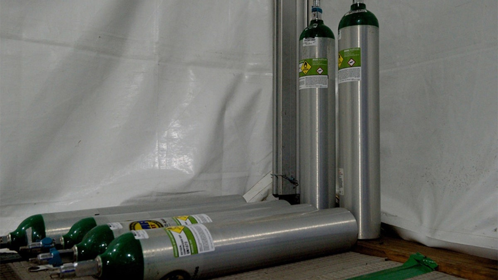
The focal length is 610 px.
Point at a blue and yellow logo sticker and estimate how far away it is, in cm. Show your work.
Location: (145, 225)
Opposite edges: (129, 225), (162, 223)
Size in pixels = sqrt((162 - 129)**2 + (225 - 223)**2) = 33 px
Real size ~ 7.6 cm
Depth = focal length * real size / size in pixels = 610 * 7.6 / 33 = 140.5 cm
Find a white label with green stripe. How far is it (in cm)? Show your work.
Location: (190, 239)
Opposite edges: (169, 237), (213, 242)
Size in pixels = sqrt((213 - 169)**2 + (242 - 237)**2) = 44 px
Real size ~ 9.6 cm
Depth = focal length * real size / size in pixels = 610 * 9.6 / 44 = 133.1 cm
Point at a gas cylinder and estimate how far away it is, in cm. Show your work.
Location: (218, 247)
Opposite edges: (54, 275), (355, 227)
Size in pixels = sqrt((355 - 54)**2 + (275 - 227)**2) = 305 px
Real size ~ 67.2 cm
Depth = focal length * real size / size in pixels = 610 * 67.2 / 305 = 134.4 cm
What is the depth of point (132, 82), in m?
1.90
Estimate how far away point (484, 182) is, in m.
1.57
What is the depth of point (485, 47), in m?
1.58
